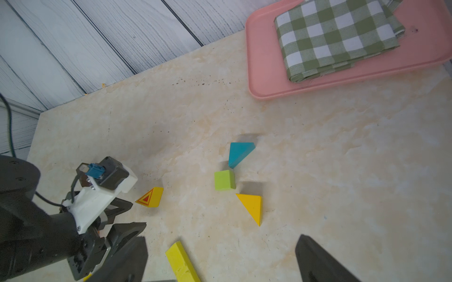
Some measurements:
For alignment with the yellow triangle at pixel (252,201), the direction of travel is right.
The off-center distance of the green cube from the gripper centerline is 0.002m right.
For the fingers to line up with the yellow painted wooden block at pixel (149,200), the hand should shift 0.148m left.
The lateral move that lines the hand up with the teal triangle at pixel (240,149) is 0.029m right.
Counting only the direction the gripper points, the yellow triangle at pixel (252,201) is ahead of the jaw tips by 0.124m.
For the fingertips to be even with the teal triangle at pixel (240,149), the arm must advance 0.184m.
